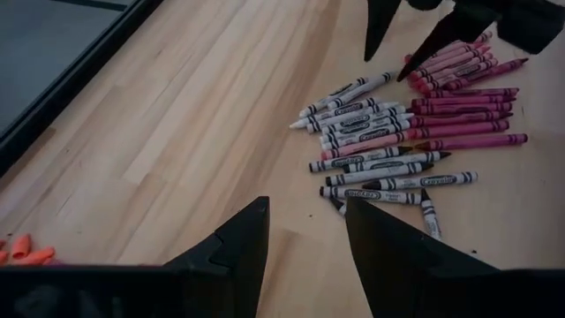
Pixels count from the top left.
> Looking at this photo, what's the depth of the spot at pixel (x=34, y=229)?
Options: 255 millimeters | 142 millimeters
255 millimeters
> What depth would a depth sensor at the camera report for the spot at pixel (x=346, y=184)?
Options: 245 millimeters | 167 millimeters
245 millimeters
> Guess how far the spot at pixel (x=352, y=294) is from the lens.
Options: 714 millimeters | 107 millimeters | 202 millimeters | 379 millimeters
202 millimeters
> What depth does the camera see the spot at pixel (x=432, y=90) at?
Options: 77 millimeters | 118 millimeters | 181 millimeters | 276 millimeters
276 millimeters
